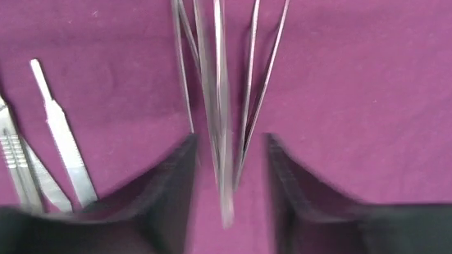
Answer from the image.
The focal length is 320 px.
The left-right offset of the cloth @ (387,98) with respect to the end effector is 10.1 centimeters right.
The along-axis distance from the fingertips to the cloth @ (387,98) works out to 5.5 centimeters.
